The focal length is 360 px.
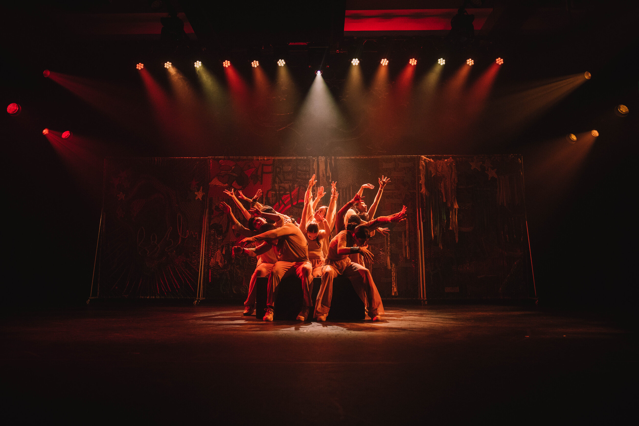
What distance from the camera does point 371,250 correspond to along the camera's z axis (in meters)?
6.36

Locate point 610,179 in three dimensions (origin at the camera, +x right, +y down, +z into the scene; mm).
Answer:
(5235, -597, 6492)

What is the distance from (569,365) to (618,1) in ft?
19.1

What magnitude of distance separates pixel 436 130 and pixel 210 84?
444 centimetres

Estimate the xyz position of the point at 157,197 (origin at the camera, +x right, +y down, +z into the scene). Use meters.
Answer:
(-2.95, -0.28, 6.57)

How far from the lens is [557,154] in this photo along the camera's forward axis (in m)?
6.85

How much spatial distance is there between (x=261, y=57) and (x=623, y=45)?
599 centimetres

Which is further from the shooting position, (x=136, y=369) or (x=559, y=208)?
(x=559, y=208)

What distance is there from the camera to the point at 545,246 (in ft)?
21.9

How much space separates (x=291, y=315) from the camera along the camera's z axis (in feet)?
14.5

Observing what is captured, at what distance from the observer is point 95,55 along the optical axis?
6.77 metres

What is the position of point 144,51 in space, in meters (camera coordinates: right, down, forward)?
(-3.19, -2.95, 6.59)

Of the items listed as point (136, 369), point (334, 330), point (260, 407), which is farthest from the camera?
point (334, 330)

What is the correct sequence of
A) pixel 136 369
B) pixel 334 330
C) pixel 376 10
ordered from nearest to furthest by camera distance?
pixel 136 369 → pixel 334 330 → pixel 376 10

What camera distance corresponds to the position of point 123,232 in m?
6.49

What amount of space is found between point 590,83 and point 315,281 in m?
6.25

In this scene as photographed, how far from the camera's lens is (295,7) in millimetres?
5090

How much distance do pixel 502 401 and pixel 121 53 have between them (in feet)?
25.3

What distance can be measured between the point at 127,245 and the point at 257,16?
4439mm

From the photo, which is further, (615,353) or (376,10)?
(376,10)

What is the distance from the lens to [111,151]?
708 cm

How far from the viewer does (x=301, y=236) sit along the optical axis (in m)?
4.80

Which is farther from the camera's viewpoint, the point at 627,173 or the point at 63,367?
the point at 627,173
